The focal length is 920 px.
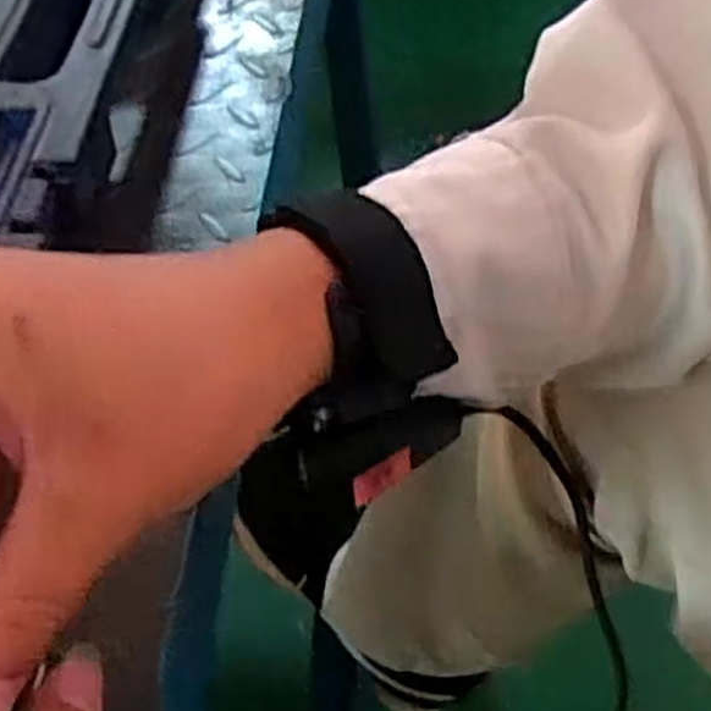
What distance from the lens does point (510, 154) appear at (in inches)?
10.85

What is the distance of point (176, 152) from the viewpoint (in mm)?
445

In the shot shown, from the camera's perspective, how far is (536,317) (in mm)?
271

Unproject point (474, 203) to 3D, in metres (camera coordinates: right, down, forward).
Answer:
(0.033, -0.041, 0.262)

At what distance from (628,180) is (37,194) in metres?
0.235

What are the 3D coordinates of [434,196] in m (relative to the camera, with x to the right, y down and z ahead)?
(0.022, -0.042, 0.261)

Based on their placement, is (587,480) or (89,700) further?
(587,480)

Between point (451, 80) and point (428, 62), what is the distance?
2.96 inches

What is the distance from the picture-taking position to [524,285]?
26.5 cm

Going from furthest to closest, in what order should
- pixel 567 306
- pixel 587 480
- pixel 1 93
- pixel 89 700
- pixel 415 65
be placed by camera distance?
1. pixel 415 65
2. pixel 1 93
3. pixel 587 480
4. pixel 567 306
5. pixel 89 700

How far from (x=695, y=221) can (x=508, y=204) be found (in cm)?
6.1

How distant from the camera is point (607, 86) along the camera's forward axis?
0.276 metres

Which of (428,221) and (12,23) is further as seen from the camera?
(12,23)

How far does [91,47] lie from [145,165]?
2.50 inches

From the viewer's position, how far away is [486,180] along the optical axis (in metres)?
0.268

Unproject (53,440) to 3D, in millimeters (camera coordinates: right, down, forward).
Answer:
(-67, 20, 209)

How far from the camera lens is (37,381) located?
0.207 metres

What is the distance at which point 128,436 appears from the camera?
216 millimetres

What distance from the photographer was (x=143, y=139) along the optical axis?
1.439 feet

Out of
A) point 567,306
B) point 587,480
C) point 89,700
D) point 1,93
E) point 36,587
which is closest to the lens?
point 36,587

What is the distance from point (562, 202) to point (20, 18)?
30.8 cm

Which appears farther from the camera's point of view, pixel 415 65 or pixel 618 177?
pixel 415 65
